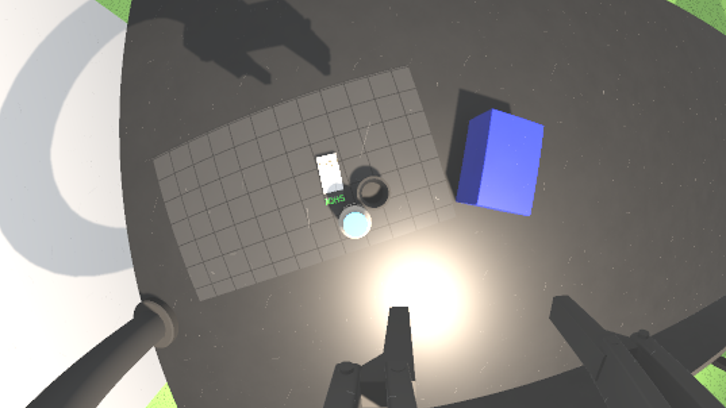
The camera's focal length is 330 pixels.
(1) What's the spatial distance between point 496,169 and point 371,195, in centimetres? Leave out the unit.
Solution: 18.5
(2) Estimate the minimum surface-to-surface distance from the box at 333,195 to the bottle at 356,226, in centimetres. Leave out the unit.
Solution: 0.6
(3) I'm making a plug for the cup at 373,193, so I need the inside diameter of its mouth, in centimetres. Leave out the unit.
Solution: 4.1
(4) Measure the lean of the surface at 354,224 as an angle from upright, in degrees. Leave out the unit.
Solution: 90
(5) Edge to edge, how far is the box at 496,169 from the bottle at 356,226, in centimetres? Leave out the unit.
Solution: 13.7
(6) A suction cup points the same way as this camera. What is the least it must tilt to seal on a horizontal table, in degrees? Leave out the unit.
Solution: 4
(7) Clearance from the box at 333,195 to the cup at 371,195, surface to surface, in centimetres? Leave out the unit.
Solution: 1.9
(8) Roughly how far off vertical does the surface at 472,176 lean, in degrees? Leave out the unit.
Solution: 0
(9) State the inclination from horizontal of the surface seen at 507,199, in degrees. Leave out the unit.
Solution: 0
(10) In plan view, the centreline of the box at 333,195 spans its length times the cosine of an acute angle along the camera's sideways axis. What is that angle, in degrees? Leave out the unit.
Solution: 77
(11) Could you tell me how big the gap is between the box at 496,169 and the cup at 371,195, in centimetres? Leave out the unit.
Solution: 10.7
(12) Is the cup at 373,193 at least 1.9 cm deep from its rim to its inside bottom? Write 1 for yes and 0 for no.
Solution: 1
